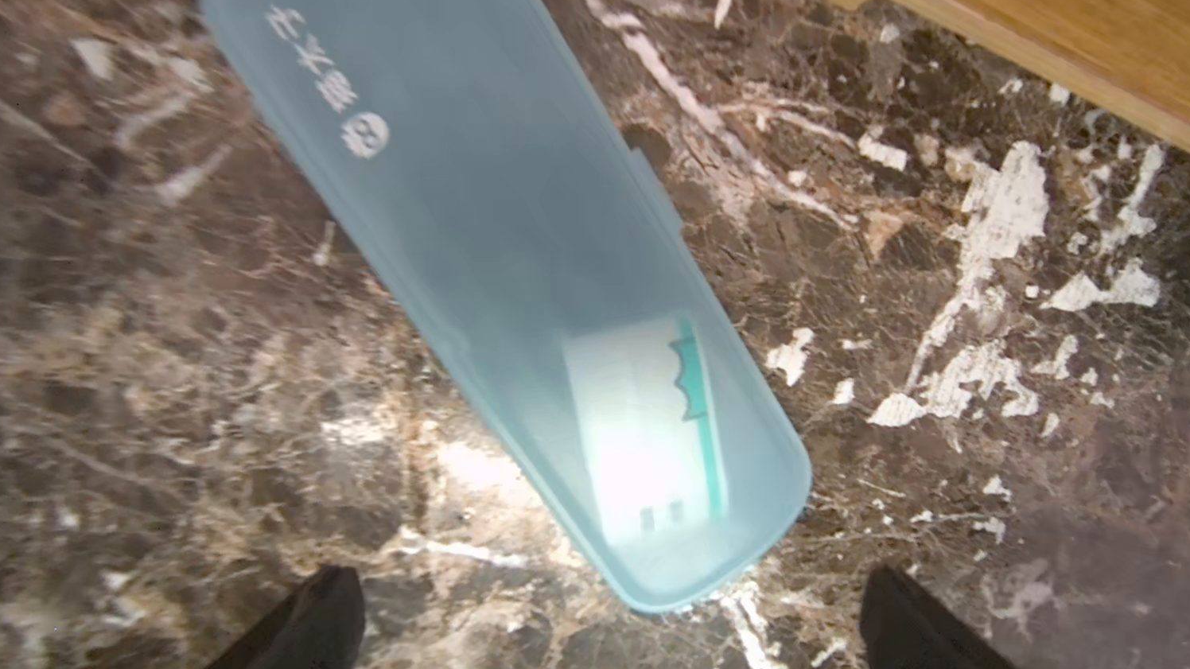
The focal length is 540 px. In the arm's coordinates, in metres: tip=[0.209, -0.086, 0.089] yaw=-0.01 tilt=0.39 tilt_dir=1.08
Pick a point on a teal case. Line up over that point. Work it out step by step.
Teal case: at (385, 31)
Spot straight below the gripper: (569, 448)
Error right in the image: about -0.045 m
Error up in the image: about 0.108 m
Image right, in the arm's axes = (cos(yaw), sin(yaw)) = (cos(-0.01), sin(-0.01)) = (1.000, -0.010)
Image up, in the arm's axes = (-sin(yaw), cos(yaw)) = (0.010, 1.000)
Move = error right * image right + error up * image up = -0.045 * (1.000, -0.010) + 0.108 * (0.010, 1.000) = (-0.044, 0.108) m
New position = tip + move = (0.209, -0.086) + (-0.044, 0.108) = (0.165, 0.022) m
Length of the move = sqrt((-0.044)^2 + 0.108^2) = 0.117 m
Lined up already (within 0.02 m)? 0.117 >= 0.02, so no
